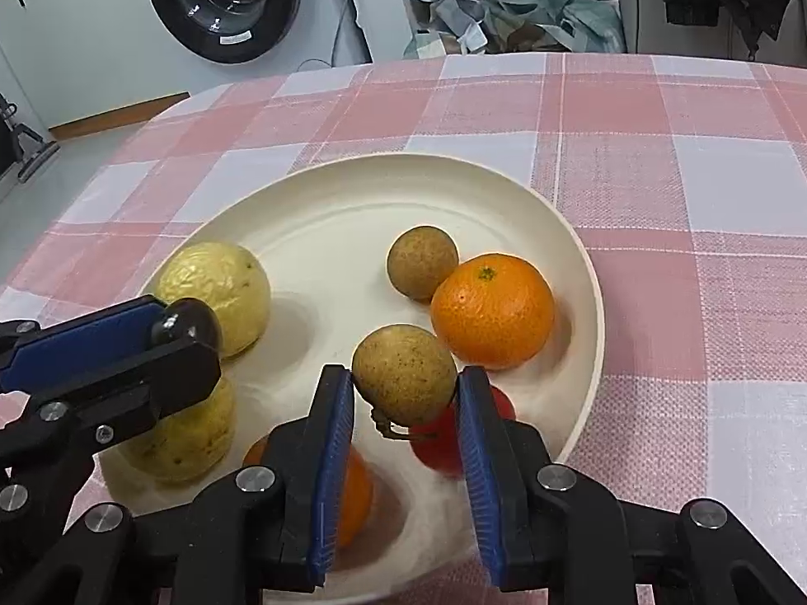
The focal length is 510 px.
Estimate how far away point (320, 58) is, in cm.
119.0
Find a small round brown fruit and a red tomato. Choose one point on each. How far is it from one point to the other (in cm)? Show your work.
Small round brown fruit: at (421, 257), depth ≈ 18.5 cm
Red tomato: at (435, 443), depth ≈ 13.5 cm
Difference in the image plane ≈ 5.2 cm
Depth difference = 18.5 - 13.5 = 5.0 cm
Distance = sqrt(difference in the image plane^2 + depth difference^2) = sqrt(5.2^2 + 5.0^2) = 7.2 cm
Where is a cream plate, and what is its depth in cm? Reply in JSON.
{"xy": [321, 227], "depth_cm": 24.2}
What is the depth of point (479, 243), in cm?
20.7
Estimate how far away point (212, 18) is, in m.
1.19
